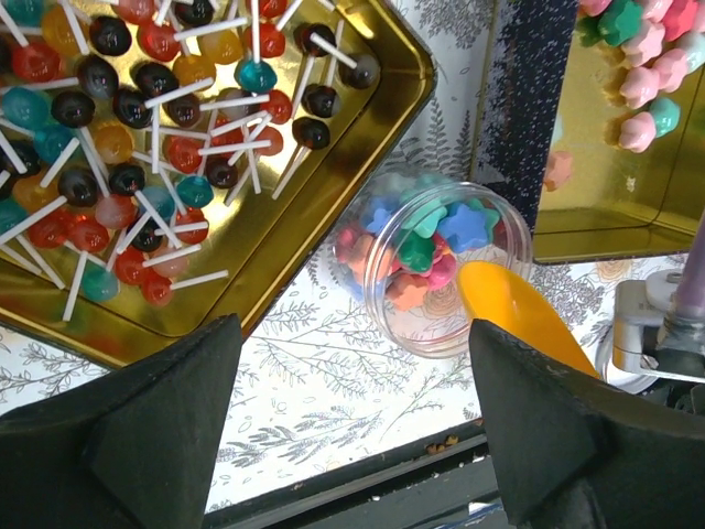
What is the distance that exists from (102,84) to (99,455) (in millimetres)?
151

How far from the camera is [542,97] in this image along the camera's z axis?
214 mm

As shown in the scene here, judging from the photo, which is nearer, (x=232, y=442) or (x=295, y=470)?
(x=232, y=442)

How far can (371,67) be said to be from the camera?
0.210 metres

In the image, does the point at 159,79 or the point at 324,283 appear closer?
the point at 159,79

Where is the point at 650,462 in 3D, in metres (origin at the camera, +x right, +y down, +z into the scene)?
(0.036, 0.024, 0.056)

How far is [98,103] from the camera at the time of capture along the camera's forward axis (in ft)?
0.607

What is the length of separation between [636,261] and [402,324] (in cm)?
22.2

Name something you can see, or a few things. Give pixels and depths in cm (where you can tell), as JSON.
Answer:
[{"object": "small clear jar", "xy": [409, 328]}, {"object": "gold tin", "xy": [683, 164], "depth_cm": 32.1}]

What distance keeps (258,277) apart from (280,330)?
2.12 inches

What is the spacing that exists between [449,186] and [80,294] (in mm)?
167

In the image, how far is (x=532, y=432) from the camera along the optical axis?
0.311 feet

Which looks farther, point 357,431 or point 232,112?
point 357,431

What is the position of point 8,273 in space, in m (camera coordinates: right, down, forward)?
(-0.137, 0.004, 0.189)

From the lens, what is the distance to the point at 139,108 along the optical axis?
0.601 feet

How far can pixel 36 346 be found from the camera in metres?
0.214

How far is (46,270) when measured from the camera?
195 millimetres

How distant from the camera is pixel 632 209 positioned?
12.84 inches
